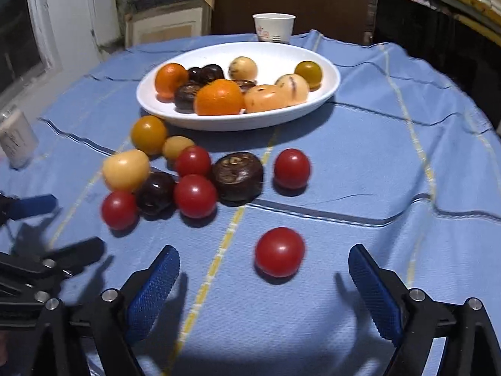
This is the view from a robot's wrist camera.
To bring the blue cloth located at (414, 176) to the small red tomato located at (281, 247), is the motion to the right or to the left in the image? left
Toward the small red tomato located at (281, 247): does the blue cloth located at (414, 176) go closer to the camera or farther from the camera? closer
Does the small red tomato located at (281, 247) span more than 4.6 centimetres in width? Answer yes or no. no
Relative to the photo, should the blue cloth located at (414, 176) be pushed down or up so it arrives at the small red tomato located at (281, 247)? down
